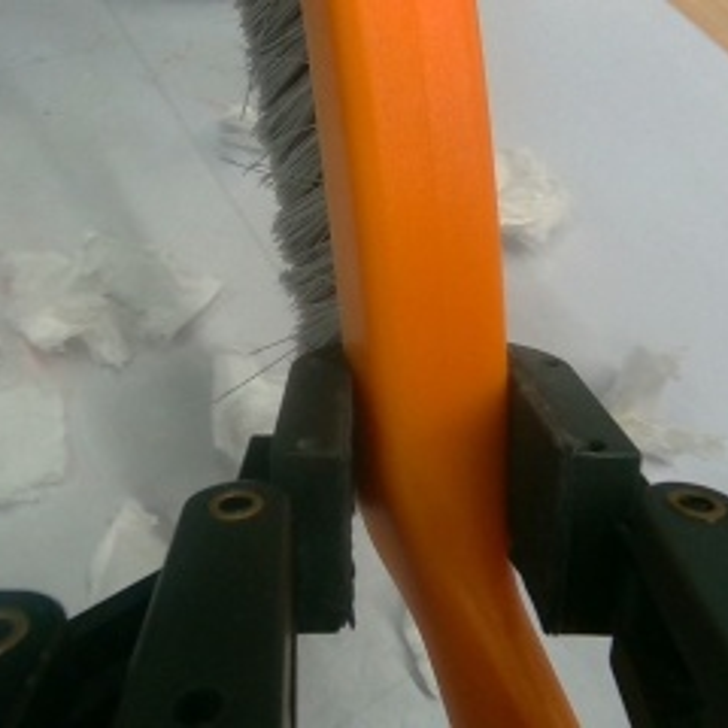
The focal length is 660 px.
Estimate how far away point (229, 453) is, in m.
0.222
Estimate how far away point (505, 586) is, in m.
0.094
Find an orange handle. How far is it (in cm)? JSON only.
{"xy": [395, 53], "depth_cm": 8.3}
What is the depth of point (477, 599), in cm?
9.3
